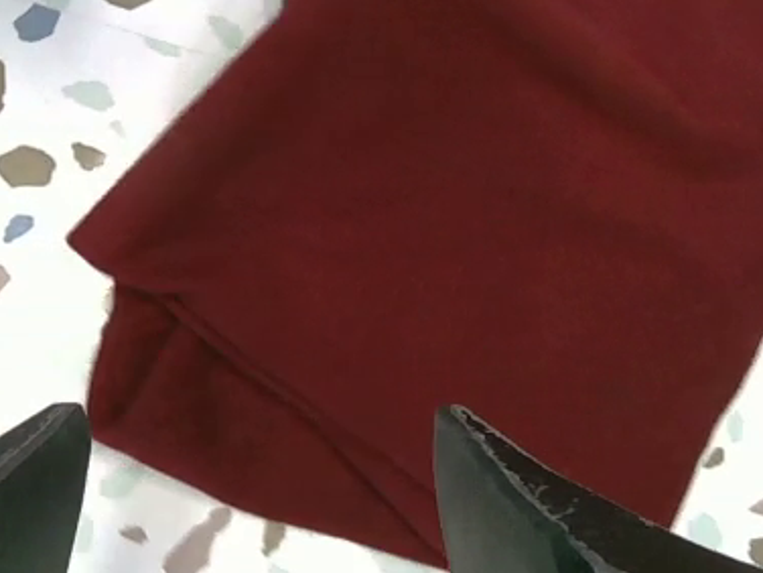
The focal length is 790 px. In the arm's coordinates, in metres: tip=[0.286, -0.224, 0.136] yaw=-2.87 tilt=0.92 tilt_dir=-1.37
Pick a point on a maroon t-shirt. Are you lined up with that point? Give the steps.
Maroon t-shirt: at (512, 143)
Going straight down, the gripper lands at: (237, 390)
Gap right in the picture ≈ 0.088 m
Gap up in the picture ≈ 0.081 m
Picture right, in the arm's axes = (cos(yaw), sin(yaw)) = (cos(-2.87), sin(-2.87)) = (-0.963, -0.268)
Picture up, in the arm's axes = (-sin(yaw), cos(yaw)) = (0.268, -0.963)
Move = gap right · picture right + gap up · picture up = 0.088 · (-0.963, -0.268) + 0.081 · (0.268, -0.963) = (-0.063, -0.102) m
Goal = tip + move = (0.286, -0.224) + (-0.063, -0.102) = (0.223, -0.326) m
Length of the move = √((-0.063)² + (-0.102)²) = 0.120 m
Lined up (within 0.02 m)? 0.120 ≥ 0.02, so no
